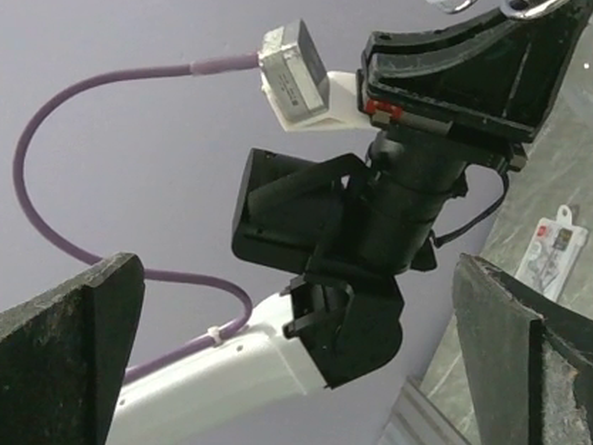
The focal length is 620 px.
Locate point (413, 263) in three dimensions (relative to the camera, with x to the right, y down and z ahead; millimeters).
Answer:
(80, 28, 420)

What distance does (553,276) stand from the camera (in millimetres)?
662

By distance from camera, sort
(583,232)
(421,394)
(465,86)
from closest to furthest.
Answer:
(465,86) → (583,232) → (421,394)

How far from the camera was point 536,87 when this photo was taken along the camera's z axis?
32.1cm

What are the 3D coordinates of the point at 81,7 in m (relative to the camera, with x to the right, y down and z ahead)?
(-0.240, -0.241, 0.688)

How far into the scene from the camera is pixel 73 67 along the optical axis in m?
0.698

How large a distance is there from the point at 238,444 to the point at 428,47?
63.6 centimetres

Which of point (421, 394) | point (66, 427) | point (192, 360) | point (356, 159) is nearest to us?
point (66, 427)

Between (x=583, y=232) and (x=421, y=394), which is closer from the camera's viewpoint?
(x=583, y=232)

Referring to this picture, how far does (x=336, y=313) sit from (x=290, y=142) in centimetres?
39.7

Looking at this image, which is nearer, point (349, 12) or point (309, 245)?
point (309, 245)

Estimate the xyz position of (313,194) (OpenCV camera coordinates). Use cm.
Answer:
(1.1, -1.8, 38.0)

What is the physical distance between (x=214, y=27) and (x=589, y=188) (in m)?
0.465

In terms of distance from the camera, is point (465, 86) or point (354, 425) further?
point (354, 425)

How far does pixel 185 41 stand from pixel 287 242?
41.2cm

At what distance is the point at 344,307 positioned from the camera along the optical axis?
40.2 centimetres

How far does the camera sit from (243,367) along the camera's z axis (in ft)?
1.380

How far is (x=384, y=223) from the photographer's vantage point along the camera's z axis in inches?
15.10

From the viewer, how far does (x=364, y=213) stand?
15.15 inches

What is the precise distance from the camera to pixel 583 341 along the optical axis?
88mm

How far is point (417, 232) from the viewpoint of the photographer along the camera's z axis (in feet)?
1.278

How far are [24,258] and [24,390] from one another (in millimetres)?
687

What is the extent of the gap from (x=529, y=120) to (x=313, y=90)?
4.71 inches
